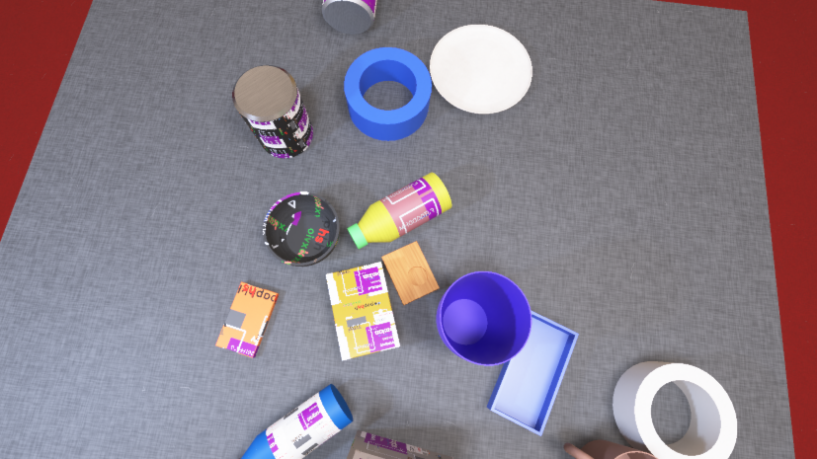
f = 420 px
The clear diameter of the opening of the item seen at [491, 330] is 3.4 inches.
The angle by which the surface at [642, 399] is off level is 0°.
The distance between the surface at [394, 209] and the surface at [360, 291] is 4.1 inches.
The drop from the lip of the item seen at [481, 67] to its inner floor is 0.3 inches.
